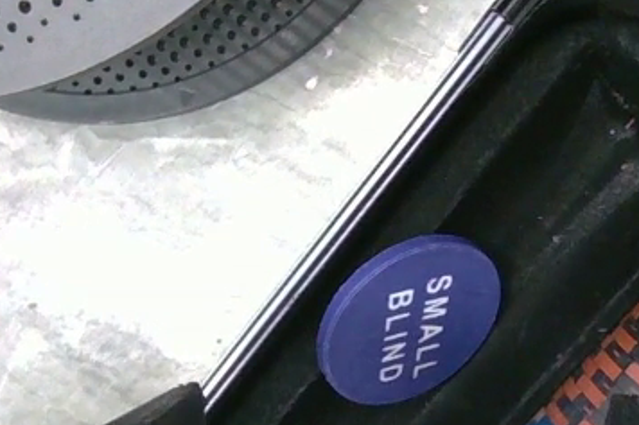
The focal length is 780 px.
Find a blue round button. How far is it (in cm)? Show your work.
Location: (408, 318)
Opposite edges: (335, 392), (478, 248)
Size in pixels = sqrt((478 - 335)^2 + (392 - 248)^2) = 203 px
Physical size ≈ 4.7 cm
Distance from the camera = focal length * physical size / size in pixels = 780 * 4.7 / 203 = 18.1 cm
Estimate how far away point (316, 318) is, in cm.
17.4
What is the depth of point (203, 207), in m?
0.21
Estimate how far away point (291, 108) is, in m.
0.21
